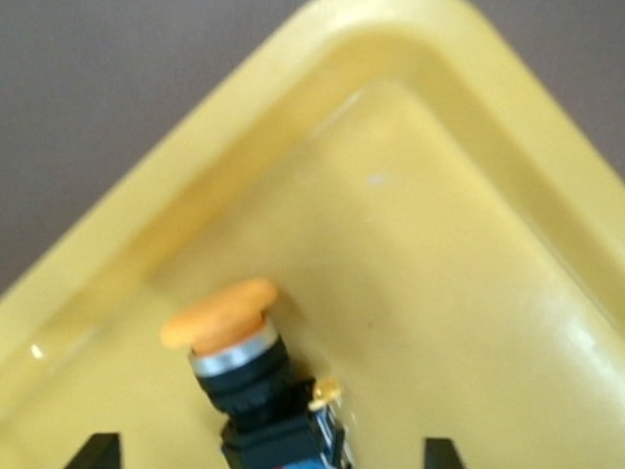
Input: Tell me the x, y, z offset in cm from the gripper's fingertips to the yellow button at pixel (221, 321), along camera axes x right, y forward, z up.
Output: (-1.9, 2.3, 3.4)
